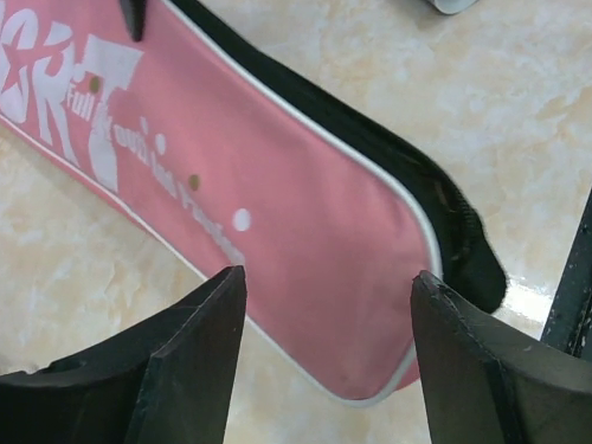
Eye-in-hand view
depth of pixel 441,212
Its depth is about 6.0 inches.
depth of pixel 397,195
Its depth is about 6.2 inches.
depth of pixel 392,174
Its depth is about 6.3 inches.
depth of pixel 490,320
Its depth is about 3.9 inches.
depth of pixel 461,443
Its depth is about 3.6 inches.
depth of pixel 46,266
Its depth is about 16.0 inches.
